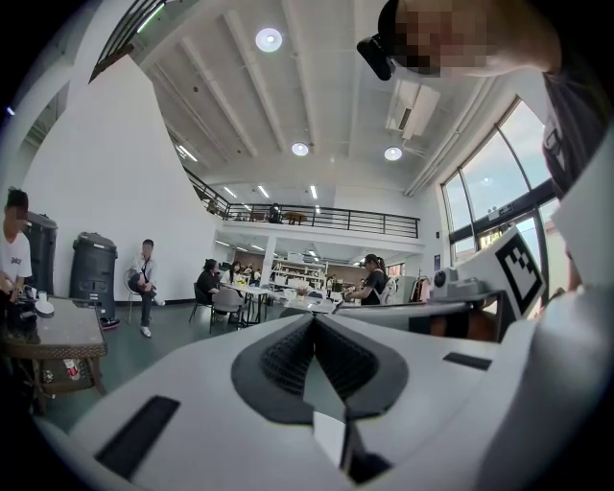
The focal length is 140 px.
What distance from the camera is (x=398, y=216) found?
15.463 ft

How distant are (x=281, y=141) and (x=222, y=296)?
19.564ft

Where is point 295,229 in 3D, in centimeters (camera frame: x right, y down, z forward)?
(-50.4, -51.1, 497.7)

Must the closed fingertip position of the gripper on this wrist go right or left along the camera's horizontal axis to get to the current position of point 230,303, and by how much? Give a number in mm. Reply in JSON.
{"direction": "left", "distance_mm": 1207}

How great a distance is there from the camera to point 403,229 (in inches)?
183.62

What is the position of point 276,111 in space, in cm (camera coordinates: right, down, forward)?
(-114.2, -464.0, 393.4)

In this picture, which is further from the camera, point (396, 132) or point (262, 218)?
point (262, 218)

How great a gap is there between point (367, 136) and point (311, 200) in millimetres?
4519

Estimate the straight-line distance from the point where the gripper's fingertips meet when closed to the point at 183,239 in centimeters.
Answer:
359.6

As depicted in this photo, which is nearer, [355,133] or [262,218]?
[355,133]

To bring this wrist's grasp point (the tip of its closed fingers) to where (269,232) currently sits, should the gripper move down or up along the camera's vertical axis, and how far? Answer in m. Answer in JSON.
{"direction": "up", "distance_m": 0.481}

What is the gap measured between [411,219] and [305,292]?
467.3 cm

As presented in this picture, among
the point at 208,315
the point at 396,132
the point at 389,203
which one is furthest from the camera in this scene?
the point at 389,203

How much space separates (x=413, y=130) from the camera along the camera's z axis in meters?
2.752

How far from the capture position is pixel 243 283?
2.580m

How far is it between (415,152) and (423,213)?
2.051m

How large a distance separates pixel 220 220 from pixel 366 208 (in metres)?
5.883

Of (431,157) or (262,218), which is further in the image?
(262,218)

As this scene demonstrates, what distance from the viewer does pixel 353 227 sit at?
16.532 ft

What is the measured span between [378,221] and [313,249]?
3074 millimetres

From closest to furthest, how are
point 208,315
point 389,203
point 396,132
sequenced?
1. point 208,315
2. point 396,132
3. point 389,203

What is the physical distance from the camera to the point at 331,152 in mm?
5461

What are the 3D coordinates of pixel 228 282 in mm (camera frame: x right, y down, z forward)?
(-1873, 887, 3050)

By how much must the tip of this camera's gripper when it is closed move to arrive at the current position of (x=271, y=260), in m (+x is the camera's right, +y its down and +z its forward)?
(-1.318, 0.494, 4.702)

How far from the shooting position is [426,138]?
3184 millimetres

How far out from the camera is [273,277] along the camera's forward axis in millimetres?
4971

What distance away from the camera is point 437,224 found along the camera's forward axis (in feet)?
11.266
